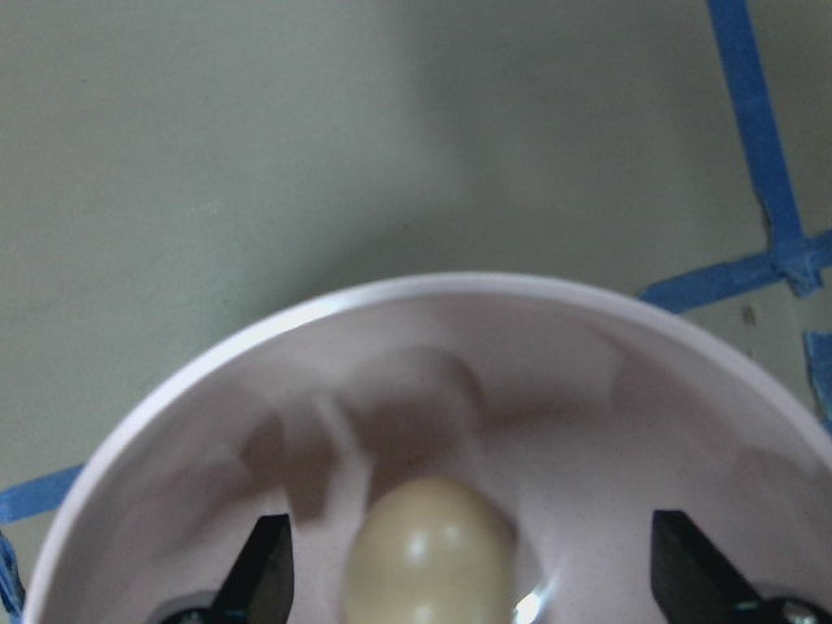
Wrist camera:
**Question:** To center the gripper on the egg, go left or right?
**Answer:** Left

